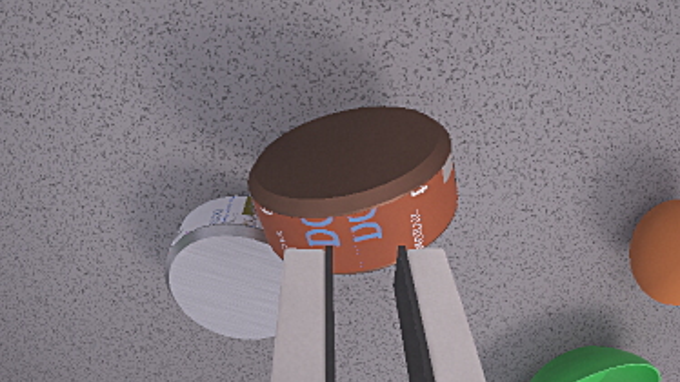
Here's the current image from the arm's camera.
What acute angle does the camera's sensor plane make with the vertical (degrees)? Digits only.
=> 59
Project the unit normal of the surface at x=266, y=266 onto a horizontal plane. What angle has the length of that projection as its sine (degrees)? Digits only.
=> 0
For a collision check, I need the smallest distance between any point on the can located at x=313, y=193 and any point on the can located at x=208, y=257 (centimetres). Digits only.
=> 1.3
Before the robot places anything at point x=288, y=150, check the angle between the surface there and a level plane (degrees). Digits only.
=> 90
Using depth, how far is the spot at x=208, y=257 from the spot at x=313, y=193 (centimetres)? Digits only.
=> 9.4
